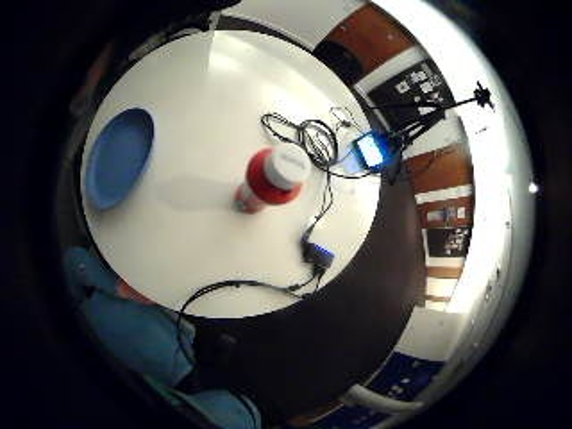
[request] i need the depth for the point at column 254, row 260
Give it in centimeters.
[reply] approximately 25.6 centimeters
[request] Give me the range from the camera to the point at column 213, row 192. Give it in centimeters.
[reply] approximately 23.7 centimeters
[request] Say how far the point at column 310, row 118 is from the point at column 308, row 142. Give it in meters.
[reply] approximately 0.102 meters
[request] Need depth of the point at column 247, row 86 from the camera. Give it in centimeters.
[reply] approximately 30.1 centimeters
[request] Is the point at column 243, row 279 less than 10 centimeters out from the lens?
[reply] no
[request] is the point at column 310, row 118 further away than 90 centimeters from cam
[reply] no
